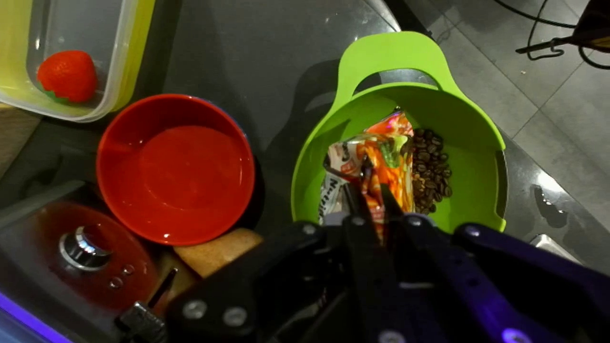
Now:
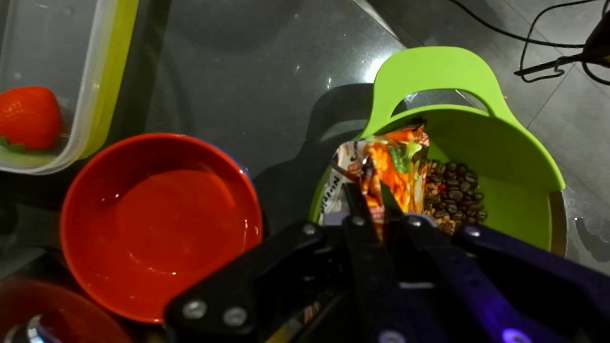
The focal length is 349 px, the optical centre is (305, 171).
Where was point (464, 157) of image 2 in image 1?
[431, 124]
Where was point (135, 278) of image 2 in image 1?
[153, 210]
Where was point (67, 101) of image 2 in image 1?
[101, 63]
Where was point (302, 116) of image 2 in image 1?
[295, 84]
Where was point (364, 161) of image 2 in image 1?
moved
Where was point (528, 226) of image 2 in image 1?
[476, 188]
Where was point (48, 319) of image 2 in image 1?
[89, 229]
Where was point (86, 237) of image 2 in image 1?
[116, 174]
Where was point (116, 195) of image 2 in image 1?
[140, 141]
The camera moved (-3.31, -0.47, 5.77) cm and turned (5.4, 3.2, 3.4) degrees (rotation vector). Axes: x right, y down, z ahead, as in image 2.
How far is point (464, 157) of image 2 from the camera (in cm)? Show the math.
Same point in image 1: (431, 124)
Lens distortion: small
Corrected for the turn = (431, 124) rotated by (-5.4, -3.2, -3.4) degrees = (406, 151)
Parallax in x = 406 - 464 = -58 px
Pixels from centre = 406 - 305 = 101 px
Depth = (focal length × move right - pixels from centre × move ahead) / parallax = (349 × (-3.31) - 101 × 5.77) / (-58) = (-1155.19 - 582.77) / (-58) = -1737.96 / (-58) = 30.0 cm
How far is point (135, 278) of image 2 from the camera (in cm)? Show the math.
Same point in image 1: (153, 210)
Lens distortion: small
Corrected for the turn = (153, 210) rotated by (-5.4, -3.2, -3.4) degrees = (130, 255)
Parallax in y = 255 - 278 = -23 px
Pixels from centre = 255 - 171 = 84 px
Depth = (focal length × move down - pixels from centre × move ahead) / parallax = (349 × (-0.47) - 84 × 5.77) / (-23) = (-164.03 - 484.68) / (-23) = -648.71 / (-23) = 28.2 cm
